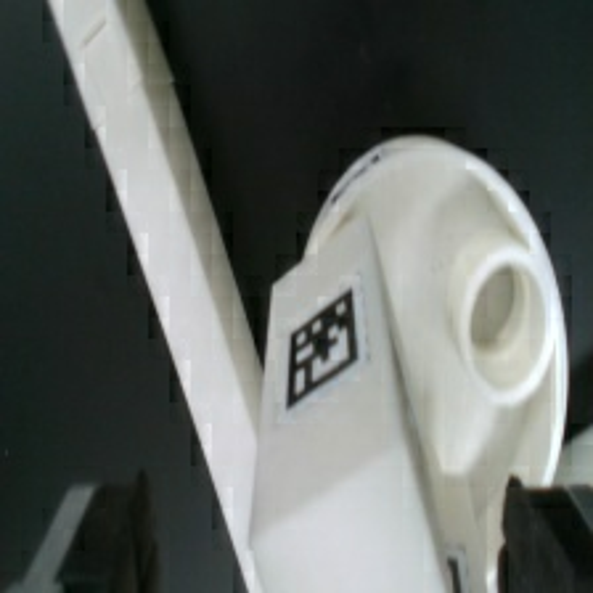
Okay, pixel (x=19, y=25) versus pixel (x=311, y=419): which one's closer to the camera? Pixel (x=311, y=419).
Pixel (x=197, y=361) vs pixel (x=62, y=340): is the first one farther from the camera? (yes/no) No.
between pixel (x=430, y=273) and pixel (x=401, y=491) which is further from camera Pixel (x=430, y=273).
